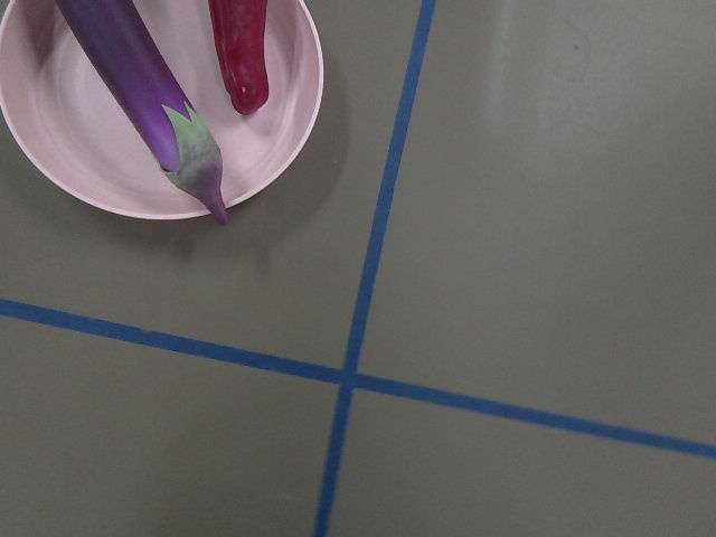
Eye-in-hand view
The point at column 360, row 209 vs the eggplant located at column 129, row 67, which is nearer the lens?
eggplant located at column 129, row 67
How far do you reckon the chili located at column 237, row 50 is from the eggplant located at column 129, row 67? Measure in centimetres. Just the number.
6.7
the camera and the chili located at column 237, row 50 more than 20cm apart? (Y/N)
Y
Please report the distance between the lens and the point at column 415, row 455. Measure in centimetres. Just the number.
35.5
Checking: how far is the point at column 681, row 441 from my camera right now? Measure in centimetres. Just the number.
38.1
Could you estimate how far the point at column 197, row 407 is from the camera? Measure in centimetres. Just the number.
34.1
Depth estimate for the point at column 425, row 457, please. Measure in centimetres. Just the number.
35.6
